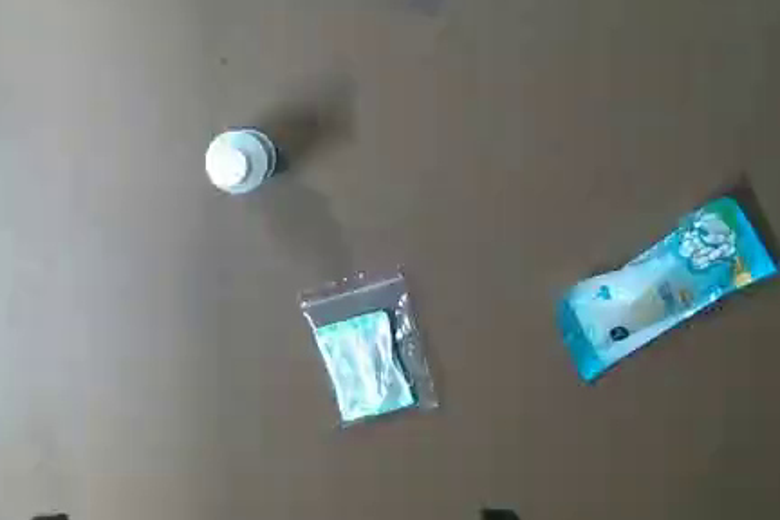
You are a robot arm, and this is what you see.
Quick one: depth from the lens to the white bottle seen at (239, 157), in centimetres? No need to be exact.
48
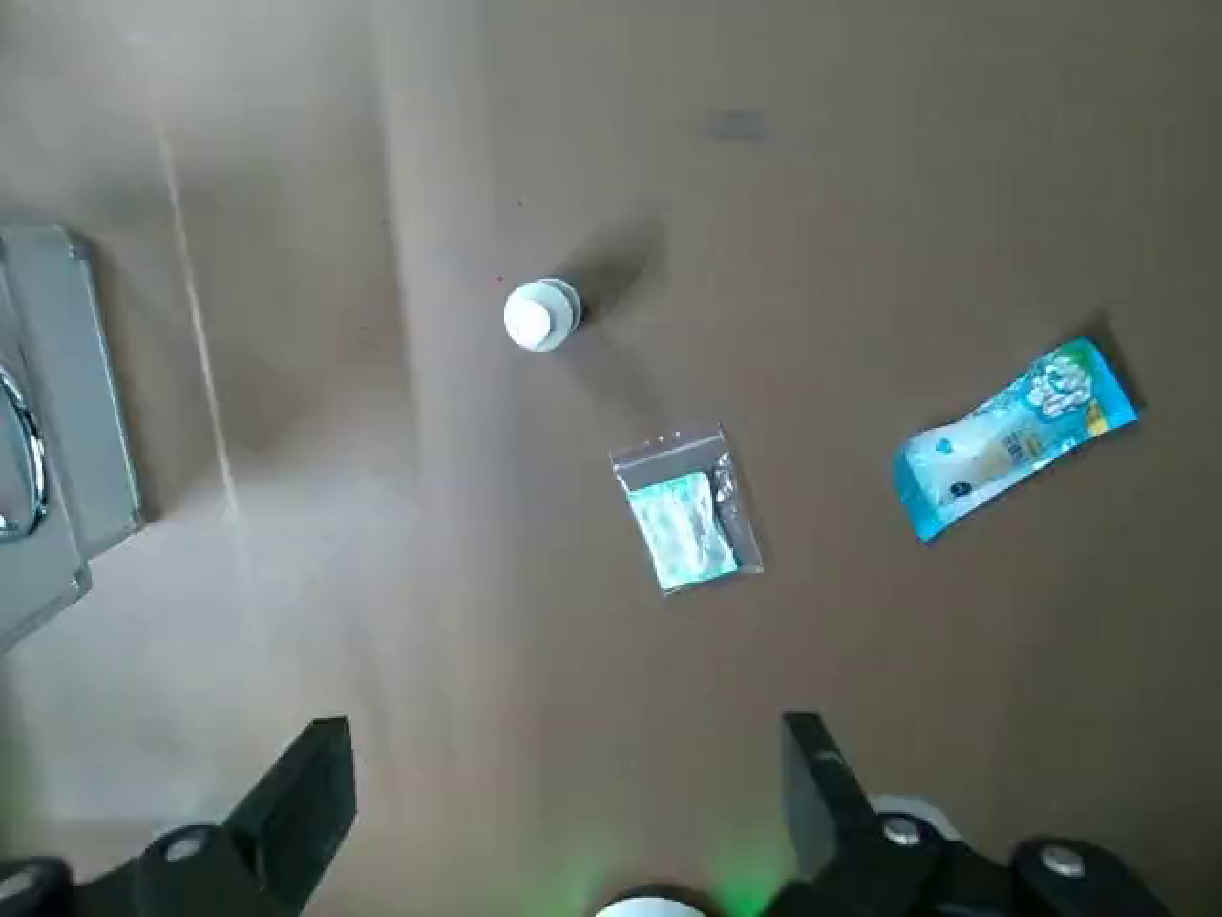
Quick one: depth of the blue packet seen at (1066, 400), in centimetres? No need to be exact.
53
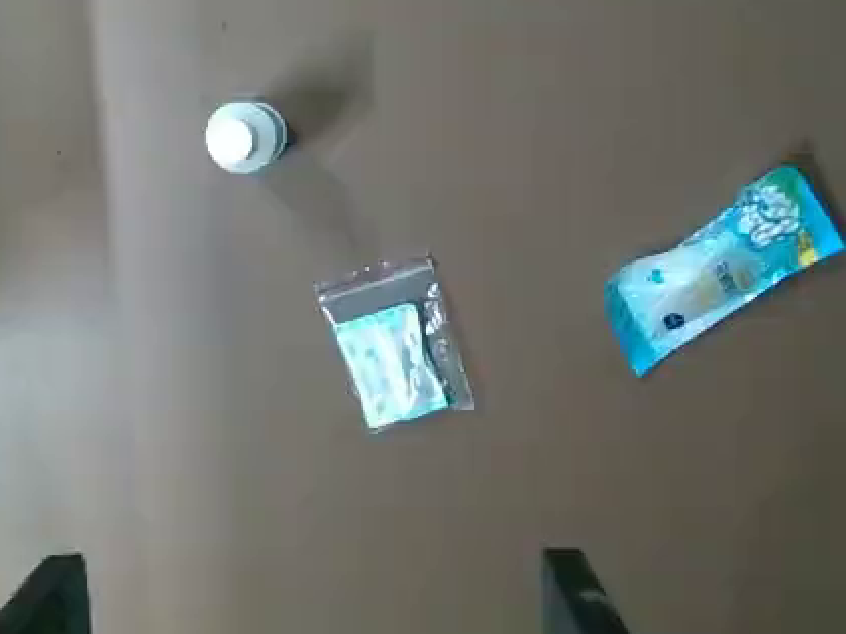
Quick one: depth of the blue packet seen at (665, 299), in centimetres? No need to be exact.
58
